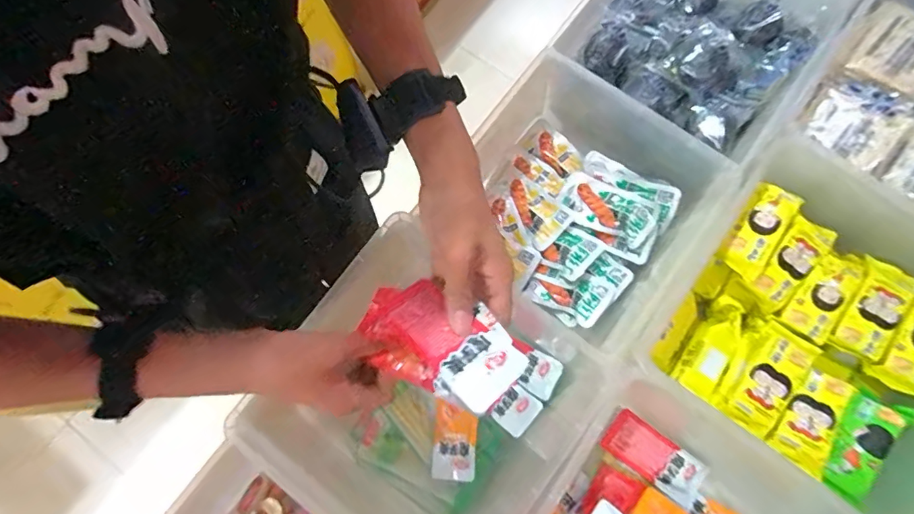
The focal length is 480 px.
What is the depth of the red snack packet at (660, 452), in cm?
55.0
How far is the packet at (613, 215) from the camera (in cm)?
66.5
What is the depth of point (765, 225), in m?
0.513
